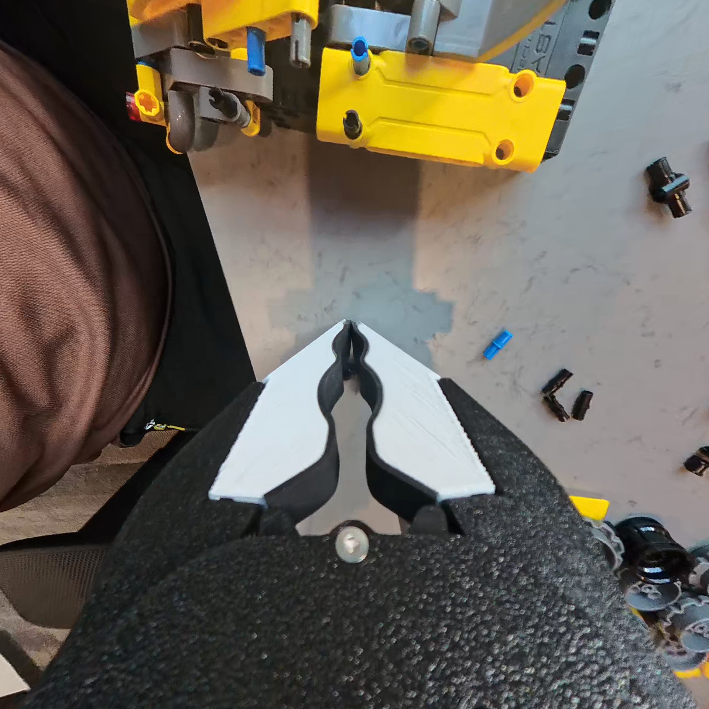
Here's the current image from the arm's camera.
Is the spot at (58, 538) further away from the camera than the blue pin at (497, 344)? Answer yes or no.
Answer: Yes
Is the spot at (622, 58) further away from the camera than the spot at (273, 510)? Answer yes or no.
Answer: Yes
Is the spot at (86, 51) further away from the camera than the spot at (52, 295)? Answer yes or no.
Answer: Yes
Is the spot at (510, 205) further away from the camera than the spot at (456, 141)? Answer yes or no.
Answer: Yes
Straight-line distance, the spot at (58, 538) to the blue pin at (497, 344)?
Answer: roughly 14.4 in
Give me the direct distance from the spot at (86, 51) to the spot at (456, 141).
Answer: About 11.6 in, straight-line.
